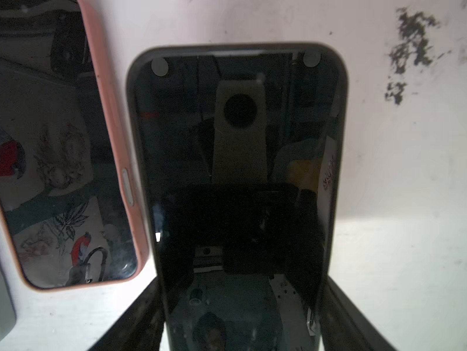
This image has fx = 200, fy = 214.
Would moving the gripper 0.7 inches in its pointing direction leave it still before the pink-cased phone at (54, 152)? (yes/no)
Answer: Yes
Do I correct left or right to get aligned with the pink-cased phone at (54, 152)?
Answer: Left
